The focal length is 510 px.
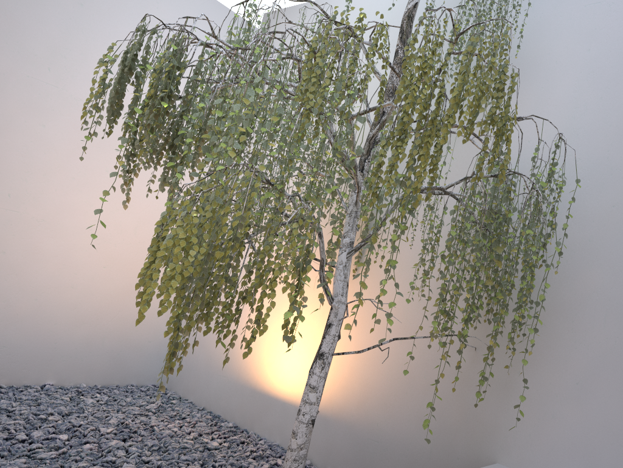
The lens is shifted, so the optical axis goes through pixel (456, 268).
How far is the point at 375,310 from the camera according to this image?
3.21 metres

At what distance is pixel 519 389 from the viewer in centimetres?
259

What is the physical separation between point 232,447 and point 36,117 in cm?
257

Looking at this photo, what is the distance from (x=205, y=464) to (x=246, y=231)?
1917 millimetres

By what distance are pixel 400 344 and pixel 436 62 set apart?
170 cm

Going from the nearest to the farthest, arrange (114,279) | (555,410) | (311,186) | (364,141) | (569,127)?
1. (311,186)
2. (555,410)
3. (569,127)
4. (364,141)
5. (114,279)

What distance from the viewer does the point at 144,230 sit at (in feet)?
13.3

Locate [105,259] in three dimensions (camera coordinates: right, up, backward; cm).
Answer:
(-264, 7, -386)

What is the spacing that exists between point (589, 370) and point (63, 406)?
3287 mm

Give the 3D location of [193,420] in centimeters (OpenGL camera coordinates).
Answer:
(-180, -105, -357)

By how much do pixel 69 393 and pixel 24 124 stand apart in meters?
1.85

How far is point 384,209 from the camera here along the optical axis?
11.0 ft

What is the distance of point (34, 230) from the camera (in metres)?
3.48

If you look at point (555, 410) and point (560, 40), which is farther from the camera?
point (560, 40)

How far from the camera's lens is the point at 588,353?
8.02 feet

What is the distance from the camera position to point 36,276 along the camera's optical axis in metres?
3.53

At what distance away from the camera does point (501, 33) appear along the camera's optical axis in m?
1.81

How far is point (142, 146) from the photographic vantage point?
7.48 ft

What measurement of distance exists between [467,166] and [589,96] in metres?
0.78

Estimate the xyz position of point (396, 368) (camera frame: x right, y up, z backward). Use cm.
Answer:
(-34, -59, -303)

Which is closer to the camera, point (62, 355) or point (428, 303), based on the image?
point (428, 303)

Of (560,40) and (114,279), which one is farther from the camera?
(114,279)

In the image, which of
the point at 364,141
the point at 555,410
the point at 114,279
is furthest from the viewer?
the point at 114,279
